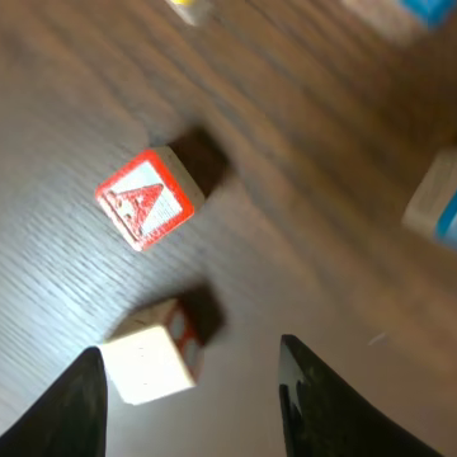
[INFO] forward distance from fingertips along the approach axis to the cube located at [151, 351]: 2.3 inches
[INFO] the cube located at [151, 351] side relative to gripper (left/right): Left
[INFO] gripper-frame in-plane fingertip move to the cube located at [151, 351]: Left by 0.5 inches, down by 1.7 inches
